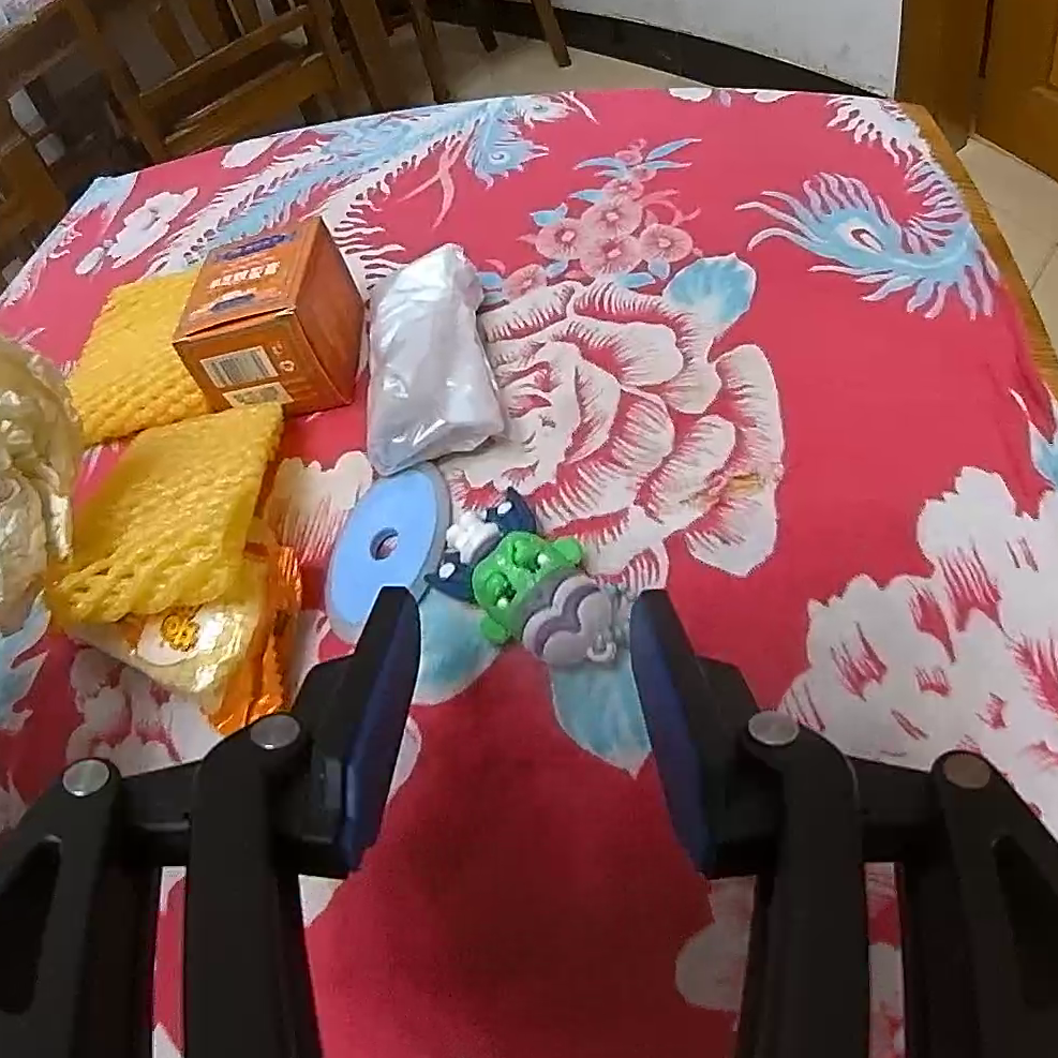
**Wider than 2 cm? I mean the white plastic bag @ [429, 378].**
Yes.

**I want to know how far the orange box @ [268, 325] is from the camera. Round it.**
Approx. 17 cm.

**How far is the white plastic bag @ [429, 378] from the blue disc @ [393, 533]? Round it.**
Approx. 4 cm.

